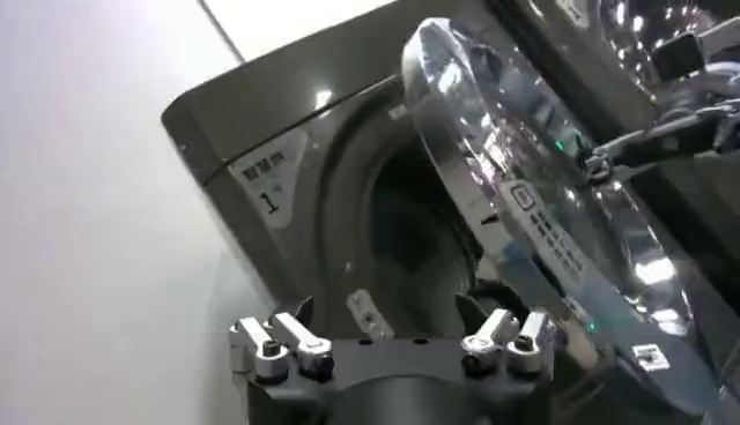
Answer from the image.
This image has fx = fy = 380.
how far away is point 193,151 from the camera in this shot
Roughly is fine. Answer in a sentence. Point 193,151 sits 2 ft from the camera.
How far away from the viewer does point 201,164 sit? Roughly is fine. Answer in a sentence. Looking through the camera, point 201,164 is about 2 ft away.
Tell me how far into the scene point 213,285 sits, measured from the camera. Roughly is fine. Answer in a sentence. Point 213,285 is at a depth of 4 ft.
